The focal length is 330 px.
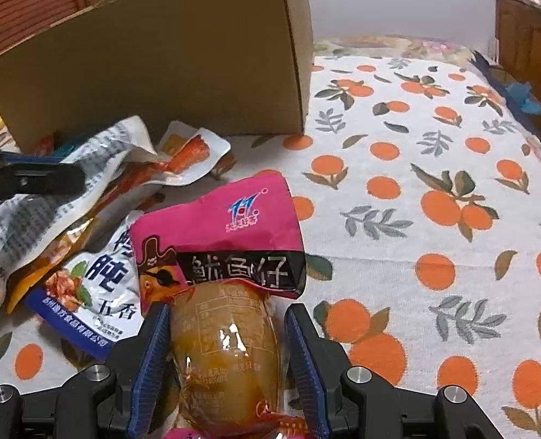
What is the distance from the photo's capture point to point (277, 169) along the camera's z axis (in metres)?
0.209

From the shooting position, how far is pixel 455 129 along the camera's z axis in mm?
221

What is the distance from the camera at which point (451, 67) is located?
309 mm

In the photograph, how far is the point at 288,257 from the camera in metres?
0.106

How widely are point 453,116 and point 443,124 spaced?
0.063 ft

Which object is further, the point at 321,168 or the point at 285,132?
the point at 285,132

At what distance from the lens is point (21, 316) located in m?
0.147

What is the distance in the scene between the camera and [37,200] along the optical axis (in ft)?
0.517

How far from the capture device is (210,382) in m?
0.080

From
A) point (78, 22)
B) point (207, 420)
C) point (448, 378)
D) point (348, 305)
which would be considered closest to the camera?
point (207, 420)

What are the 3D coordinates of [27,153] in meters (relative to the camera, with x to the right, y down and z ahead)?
(-0.262, -0.075, 0.288)

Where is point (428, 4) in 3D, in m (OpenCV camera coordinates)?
(1.009, -1.288, 1.551)

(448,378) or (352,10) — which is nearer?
(448,378)

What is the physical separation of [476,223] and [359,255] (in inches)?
2.86

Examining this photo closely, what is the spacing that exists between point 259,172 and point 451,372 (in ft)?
0.516

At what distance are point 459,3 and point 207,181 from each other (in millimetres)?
2193

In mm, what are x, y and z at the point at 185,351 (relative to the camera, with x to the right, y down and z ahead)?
(-24, 38, 88)

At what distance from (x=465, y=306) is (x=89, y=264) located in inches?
7.08

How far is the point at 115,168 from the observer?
16.9 cm

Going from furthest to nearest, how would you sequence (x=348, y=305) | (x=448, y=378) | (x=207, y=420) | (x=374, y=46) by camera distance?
1. (x=374, y=46)
2. (x=348, y=305)
3. (x=448, y=378)
4. (x=207, y=420)

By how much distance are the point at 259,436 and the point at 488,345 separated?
101 mm

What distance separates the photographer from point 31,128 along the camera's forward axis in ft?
0.855

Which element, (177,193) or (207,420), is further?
(177,193)
